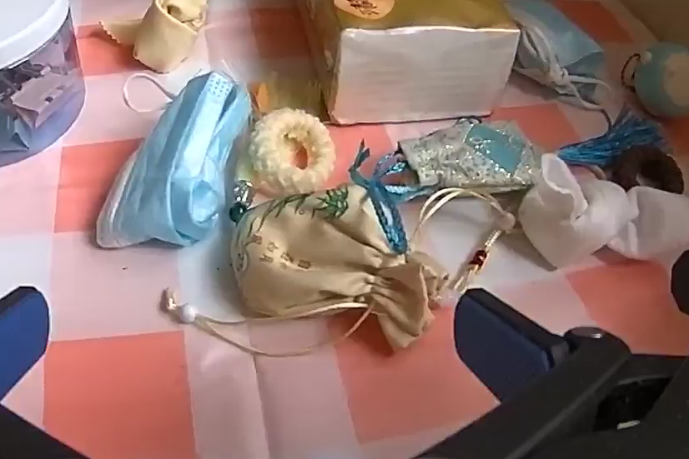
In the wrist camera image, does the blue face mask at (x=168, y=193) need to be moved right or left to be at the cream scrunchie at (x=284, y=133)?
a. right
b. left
a.
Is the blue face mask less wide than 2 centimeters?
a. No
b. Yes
a.
